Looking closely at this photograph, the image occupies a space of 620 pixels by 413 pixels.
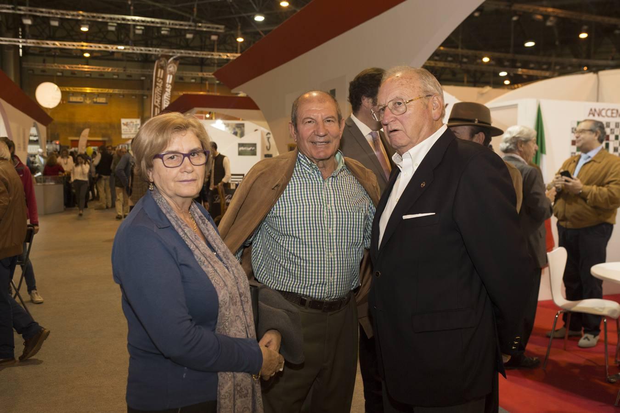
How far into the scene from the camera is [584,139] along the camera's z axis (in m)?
4.39

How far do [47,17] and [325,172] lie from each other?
78.4 ft

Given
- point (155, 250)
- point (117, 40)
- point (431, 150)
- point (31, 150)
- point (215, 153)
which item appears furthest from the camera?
point (117, 40)

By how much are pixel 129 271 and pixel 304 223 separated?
850mm

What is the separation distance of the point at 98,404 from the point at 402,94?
8.84 ft

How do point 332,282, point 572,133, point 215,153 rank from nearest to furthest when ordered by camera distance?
point 332,282, point 572,133, point 215,153

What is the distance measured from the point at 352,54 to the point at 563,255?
7.53 feet

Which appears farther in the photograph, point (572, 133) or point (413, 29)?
point (572, 133)

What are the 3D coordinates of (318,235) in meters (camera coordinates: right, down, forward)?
(0.03, 0.12, 2.05)

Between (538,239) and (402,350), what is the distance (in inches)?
103

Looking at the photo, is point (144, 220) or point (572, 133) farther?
point (572, 133)

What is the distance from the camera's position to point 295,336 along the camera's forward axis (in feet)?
6.09

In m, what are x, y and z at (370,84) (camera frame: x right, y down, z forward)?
(0.32, -0.65, 2.66)

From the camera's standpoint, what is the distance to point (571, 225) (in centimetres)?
441

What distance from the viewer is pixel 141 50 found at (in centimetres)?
1914

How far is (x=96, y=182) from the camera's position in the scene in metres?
16.8

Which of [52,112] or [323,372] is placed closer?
[323,372]

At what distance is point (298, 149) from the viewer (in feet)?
7.26

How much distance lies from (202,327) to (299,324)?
0.55m

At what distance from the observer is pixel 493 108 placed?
5.84m

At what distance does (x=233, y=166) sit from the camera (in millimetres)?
12141

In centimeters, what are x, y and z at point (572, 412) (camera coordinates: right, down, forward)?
(161, 126, 310)

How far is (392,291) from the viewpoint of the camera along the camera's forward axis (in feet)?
5.45
